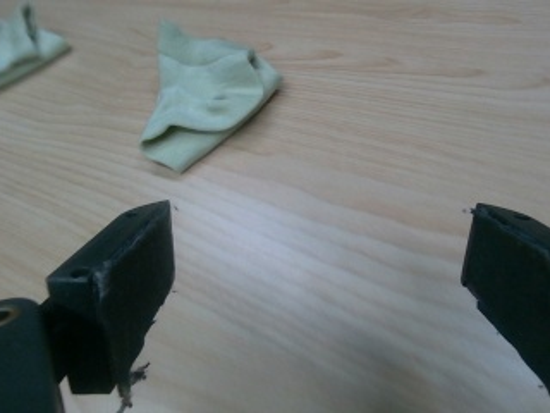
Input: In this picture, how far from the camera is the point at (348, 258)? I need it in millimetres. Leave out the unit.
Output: 152
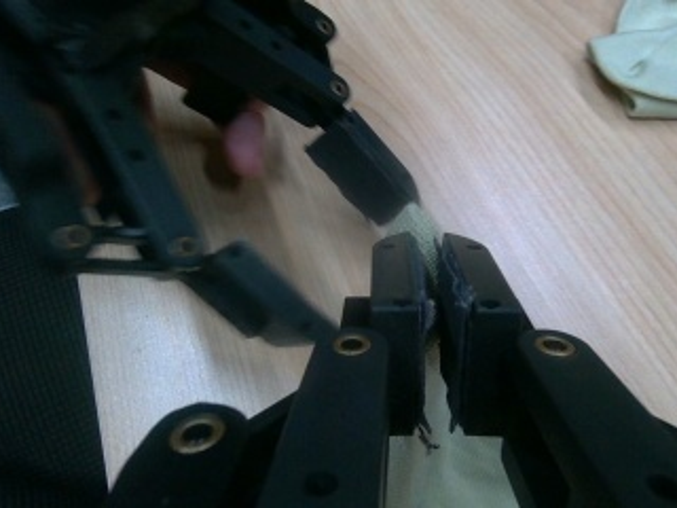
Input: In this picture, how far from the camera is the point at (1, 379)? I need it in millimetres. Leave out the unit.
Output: 155
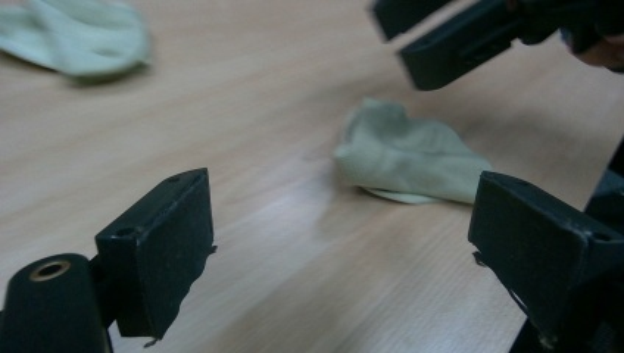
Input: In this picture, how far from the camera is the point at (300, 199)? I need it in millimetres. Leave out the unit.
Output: 160
